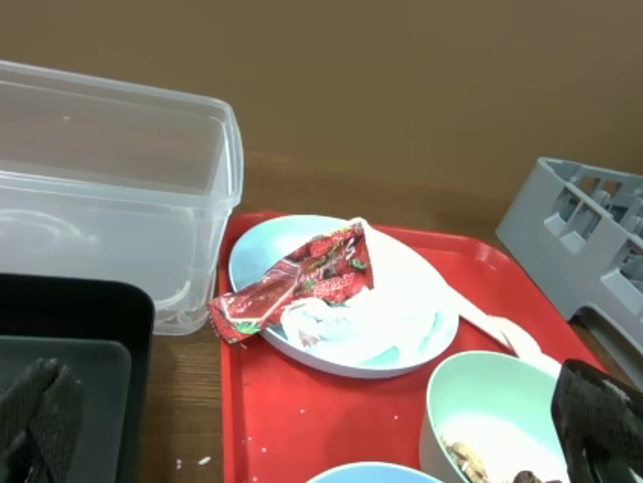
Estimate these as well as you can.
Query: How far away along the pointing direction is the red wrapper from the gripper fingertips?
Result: 22.8 cm.
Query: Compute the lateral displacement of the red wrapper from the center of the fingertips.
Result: 0.3 cm to the right.
